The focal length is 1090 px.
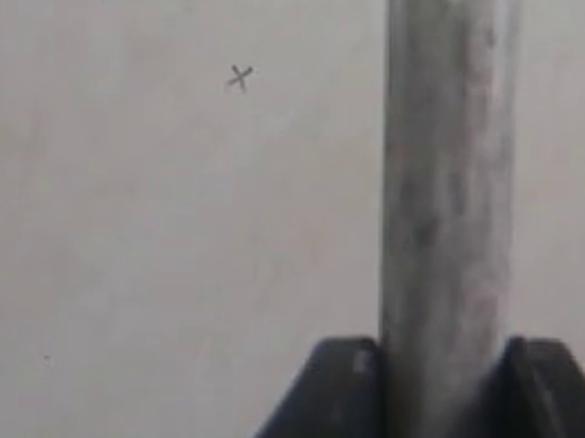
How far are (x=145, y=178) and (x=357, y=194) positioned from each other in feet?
0.218

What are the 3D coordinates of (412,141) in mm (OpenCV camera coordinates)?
(12, -8, 107)

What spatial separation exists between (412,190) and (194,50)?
0.251 metres

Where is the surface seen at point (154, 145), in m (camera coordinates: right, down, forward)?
(-0.043, -0.023, 0.354)

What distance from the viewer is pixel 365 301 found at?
0.353 meters

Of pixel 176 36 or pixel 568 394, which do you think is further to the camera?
pixel 176 36

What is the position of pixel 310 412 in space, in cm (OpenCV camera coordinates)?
(0.2, 1.7, 9.9)

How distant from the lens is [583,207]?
34.6 centimetres

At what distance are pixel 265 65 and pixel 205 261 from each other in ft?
0.213

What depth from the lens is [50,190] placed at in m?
0.358

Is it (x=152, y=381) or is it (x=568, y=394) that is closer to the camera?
(x=568, y=394)

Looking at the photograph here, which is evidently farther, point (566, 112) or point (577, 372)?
point (566, 112)

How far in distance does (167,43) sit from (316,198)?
0.068 meters

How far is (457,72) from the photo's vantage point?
10.4 cm

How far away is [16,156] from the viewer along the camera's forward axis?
357 millimetres

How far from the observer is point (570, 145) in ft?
1.132

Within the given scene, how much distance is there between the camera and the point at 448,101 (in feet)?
0.344

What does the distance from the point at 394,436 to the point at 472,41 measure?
4.2 cm

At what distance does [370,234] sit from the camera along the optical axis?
35.2cm

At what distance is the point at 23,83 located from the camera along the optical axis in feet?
1.167

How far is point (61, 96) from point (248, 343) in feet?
0.319
